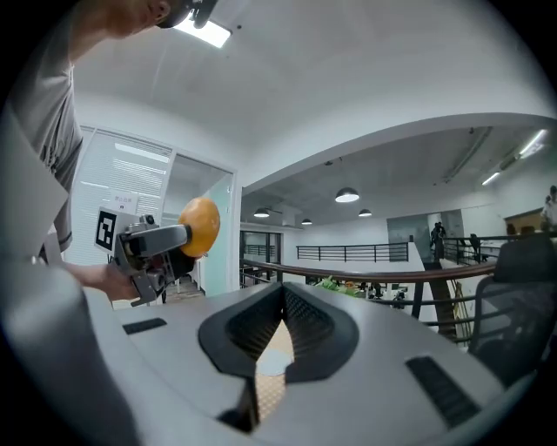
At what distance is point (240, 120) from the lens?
2152 millimetres

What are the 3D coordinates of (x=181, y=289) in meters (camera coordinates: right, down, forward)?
(-2.507, 1.726, 2.601)

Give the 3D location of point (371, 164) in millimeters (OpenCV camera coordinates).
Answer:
(2699, -1704, 3364)

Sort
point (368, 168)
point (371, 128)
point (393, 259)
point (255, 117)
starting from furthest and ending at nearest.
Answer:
point (393, 259)
point (368, 168)
point (255, 117)
point (371, 128)

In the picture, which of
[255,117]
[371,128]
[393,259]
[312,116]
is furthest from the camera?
[393,259]

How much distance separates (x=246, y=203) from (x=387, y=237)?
21.186ft

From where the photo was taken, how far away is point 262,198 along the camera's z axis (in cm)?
577.8

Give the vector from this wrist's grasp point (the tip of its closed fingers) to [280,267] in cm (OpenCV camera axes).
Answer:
(-0.7, 50.5, 139.5)

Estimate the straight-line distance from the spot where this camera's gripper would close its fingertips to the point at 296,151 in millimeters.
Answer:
1627

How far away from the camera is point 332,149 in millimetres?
1171

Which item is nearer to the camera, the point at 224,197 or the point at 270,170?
the point at 270,170

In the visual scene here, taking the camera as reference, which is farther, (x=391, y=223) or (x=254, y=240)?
(x=254, y=240)

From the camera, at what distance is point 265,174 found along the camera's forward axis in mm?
1784

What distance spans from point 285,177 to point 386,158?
11.220ft

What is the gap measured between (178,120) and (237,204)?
5.167 ft

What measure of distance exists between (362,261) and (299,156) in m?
6.305

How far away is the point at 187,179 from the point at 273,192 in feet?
13.820

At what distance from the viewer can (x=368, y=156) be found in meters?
3.069

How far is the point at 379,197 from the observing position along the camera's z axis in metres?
5.147

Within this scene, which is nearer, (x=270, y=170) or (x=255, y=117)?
(x=270, y=170)

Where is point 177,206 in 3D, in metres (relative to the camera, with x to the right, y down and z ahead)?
(-1.505, -0.197, 1.599)

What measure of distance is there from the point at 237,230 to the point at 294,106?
206.9cm

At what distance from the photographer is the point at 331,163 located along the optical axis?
102.44 inches

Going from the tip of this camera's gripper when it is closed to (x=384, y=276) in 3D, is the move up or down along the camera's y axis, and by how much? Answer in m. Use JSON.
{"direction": "down", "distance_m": 0.377}

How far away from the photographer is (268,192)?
5690 mm

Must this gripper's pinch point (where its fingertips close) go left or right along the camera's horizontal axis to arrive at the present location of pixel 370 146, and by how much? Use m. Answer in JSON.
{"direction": "right", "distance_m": 0.871}

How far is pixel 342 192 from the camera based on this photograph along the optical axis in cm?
257.1
